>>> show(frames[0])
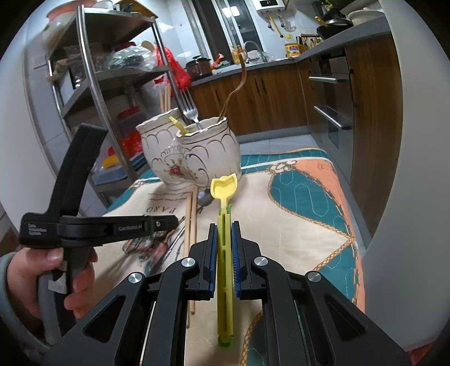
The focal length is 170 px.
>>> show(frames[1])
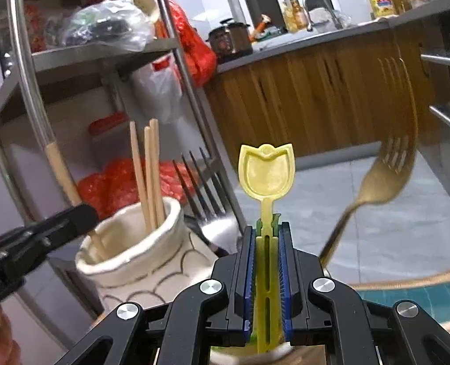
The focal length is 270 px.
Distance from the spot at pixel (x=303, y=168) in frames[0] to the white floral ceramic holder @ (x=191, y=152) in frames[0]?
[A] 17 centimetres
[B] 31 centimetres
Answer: A
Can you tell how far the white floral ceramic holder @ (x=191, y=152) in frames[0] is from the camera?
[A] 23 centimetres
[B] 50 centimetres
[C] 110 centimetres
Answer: A
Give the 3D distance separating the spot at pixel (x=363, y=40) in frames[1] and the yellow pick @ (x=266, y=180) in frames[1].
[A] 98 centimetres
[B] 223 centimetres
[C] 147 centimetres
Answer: C
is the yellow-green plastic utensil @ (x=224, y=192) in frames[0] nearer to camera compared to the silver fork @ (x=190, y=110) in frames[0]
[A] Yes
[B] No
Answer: A
